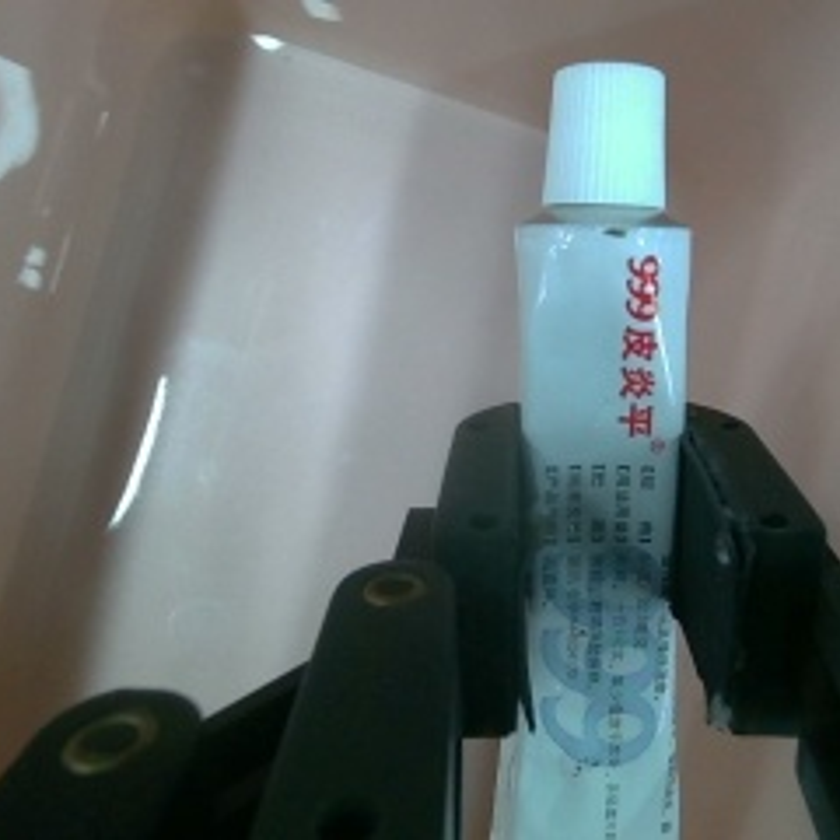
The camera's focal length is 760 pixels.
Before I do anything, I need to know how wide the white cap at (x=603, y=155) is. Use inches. 0.5 in, roughly.
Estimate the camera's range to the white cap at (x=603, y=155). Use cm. Estimated at 9.0 cm.
